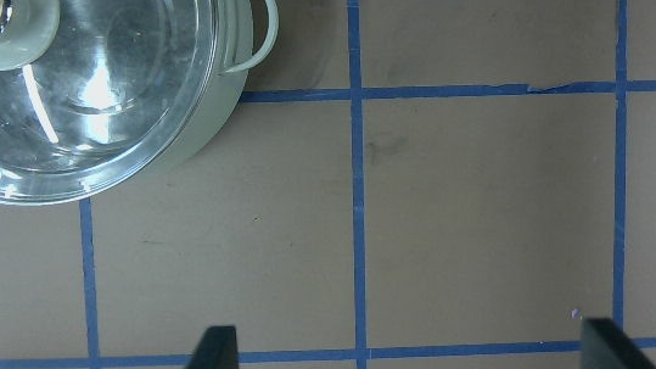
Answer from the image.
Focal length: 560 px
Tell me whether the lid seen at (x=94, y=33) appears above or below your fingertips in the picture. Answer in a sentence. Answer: The lid seen at (x=94, y=33) appears above the fingertips in the picture.
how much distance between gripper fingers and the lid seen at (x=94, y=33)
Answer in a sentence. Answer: Distance from the claw tips to the lid seen at (x=94, y=33) is estimated at 38.5 cm.
